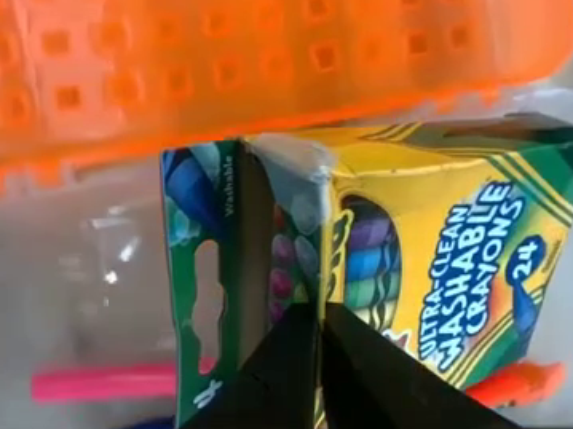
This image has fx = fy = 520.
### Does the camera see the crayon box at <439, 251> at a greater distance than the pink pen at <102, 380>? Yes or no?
no

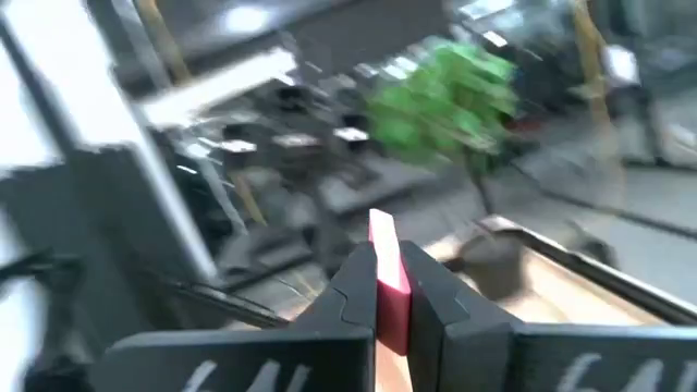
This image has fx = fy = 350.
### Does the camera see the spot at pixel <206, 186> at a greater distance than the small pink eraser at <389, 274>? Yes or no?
yes

